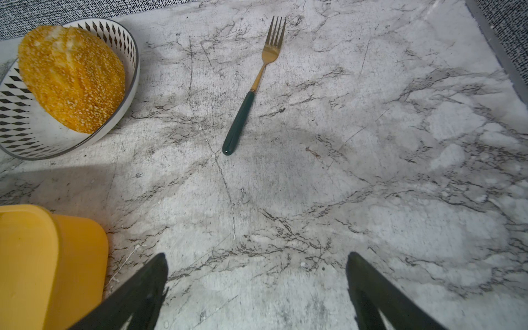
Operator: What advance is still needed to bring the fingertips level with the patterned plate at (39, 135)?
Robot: Still 0.177 metres.
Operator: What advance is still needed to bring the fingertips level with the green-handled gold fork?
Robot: Still 0.247 metres.
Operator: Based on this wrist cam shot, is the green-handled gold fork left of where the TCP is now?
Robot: No
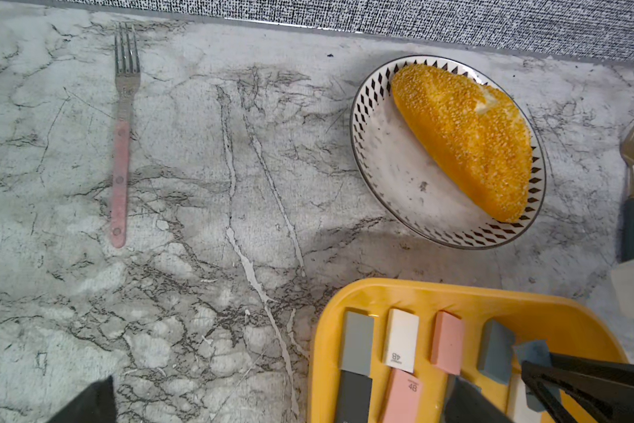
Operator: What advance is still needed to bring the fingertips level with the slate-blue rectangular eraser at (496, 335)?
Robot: Still 0.156 metres.
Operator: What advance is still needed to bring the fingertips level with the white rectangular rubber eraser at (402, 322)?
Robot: Still 0.154 metres.
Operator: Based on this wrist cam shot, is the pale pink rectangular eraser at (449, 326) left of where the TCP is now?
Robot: No
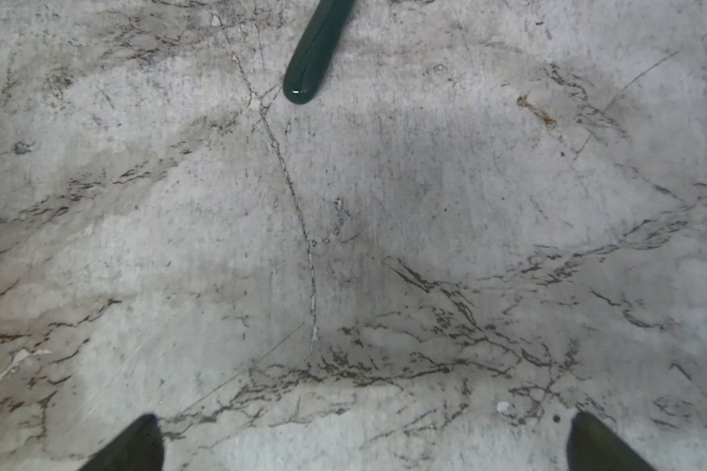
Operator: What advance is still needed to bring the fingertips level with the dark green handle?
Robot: Still 0.125 metres.
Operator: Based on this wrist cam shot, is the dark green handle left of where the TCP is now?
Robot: Yes
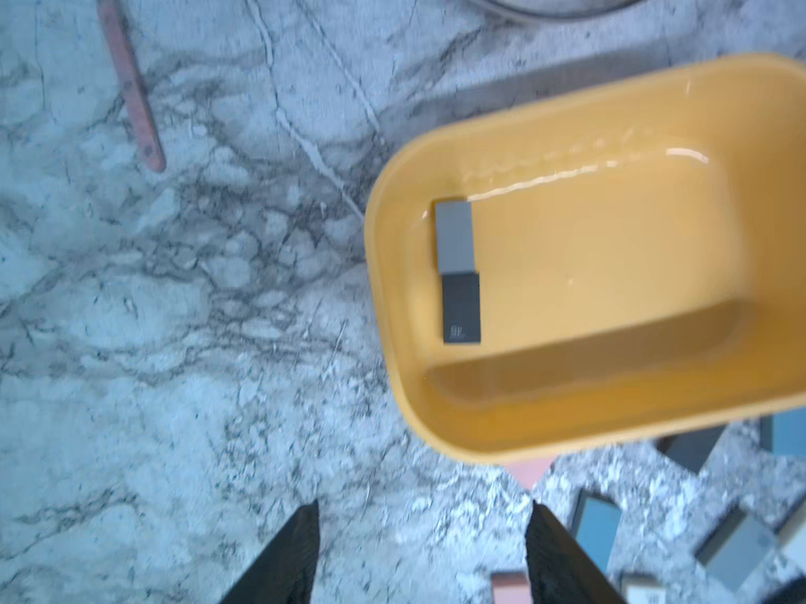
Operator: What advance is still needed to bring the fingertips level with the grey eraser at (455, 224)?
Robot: Still 0.171 metres.
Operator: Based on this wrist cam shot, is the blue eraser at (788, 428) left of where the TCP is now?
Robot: No
